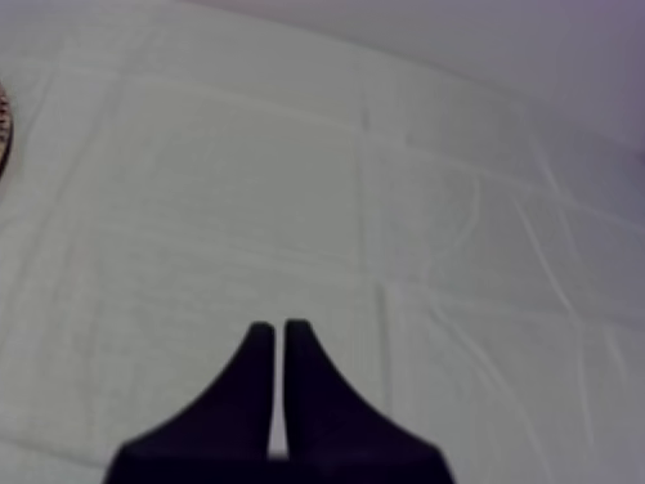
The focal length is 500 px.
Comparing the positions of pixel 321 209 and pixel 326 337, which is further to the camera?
pixel 321 209

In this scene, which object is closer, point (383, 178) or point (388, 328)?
point (388, 328)

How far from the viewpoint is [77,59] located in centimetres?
43.2

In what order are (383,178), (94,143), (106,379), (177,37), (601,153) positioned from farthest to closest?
1. (601,153)
2. (177,37)
3. (383,178)
4. (94,143)
5. (106,379)

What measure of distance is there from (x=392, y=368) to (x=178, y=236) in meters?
0.167

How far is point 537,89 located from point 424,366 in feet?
1.627

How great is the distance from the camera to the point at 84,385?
0.243 meters

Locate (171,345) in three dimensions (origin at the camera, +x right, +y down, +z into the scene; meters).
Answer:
(-0.087, 0.060, 0.276)

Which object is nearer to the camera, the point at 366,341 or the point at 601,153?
the point at 366,341

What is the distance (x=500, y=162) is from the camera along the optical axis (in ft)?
1.698

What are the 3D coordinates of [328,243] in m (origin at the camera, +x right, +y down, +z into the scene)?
(0.005, 0.001, 0.368)

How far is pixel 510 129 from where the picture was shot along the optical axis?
57.6 cm

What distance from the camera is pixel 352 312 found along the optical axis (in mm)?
333

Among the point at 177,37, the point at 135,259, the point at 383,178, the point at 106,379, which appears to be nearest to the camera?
the point at 106,379

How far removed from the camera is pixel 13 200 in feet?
1.016

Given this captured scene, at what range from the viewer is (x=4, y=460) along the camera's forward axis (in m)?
0.201

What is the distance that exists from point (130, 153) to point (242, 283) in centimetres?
14.6

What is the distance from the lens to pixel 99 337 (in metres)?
0.264

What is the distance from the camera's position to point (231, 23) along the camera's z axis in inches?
21.54

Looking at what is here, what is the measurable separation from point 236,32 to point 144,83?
154 mm

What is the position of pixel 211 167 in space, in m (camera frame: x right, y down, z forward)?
(-0.087, -0.058, 0.384)

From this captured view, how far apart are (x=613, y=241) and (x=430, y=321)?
0.976 ft

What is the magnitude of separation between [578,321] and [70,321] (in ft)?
1.290
